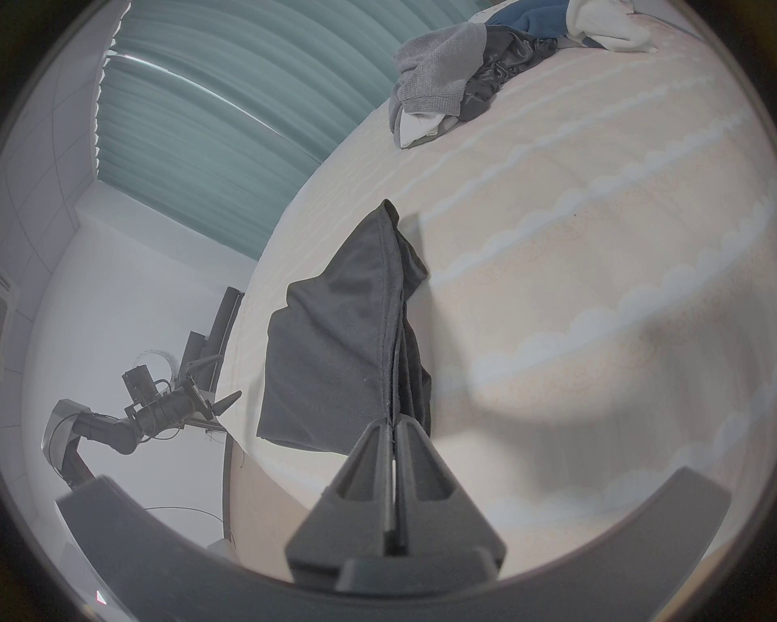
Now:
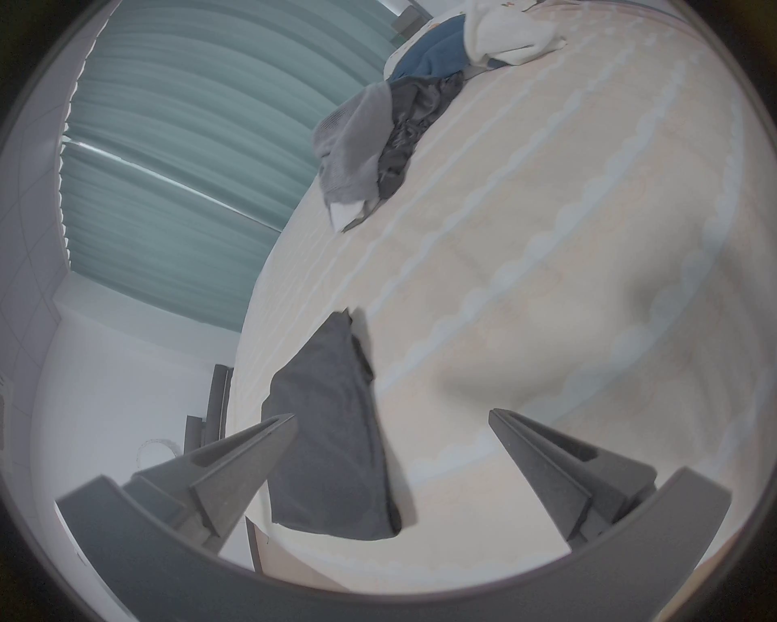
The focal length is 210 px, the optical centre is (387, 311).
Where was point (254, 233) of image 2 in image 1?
[293, 162]
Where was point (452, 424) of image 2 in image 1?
[541, 311]
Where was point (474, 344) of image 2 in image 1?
[570, 234]
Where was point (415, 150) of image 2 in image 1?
[502, 88]
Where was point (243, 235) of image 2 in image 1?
[281, 162]
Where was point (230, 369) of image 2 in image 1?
[241, 293]
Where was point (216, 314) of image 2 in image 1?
[238, 238]
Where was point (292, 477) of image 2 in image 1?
[298, 383]
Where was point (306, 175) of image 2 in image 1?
[360, 112]
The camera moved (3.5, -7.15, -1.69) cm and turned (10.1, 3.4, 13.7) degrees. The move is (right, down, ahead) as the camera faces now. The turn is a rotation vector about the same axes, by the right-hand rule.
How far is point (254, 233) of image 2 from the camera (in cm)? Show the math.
In image 1: (293, 162)
Lens distortion: too large to triangulate
Depth by eye ≈ 148.8 cm
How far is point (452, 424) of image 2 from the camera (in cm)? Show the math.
In image 1: (541, 311)
Lens distortion: too large to triangulate
Depth by eye ≈ 11.8 cm
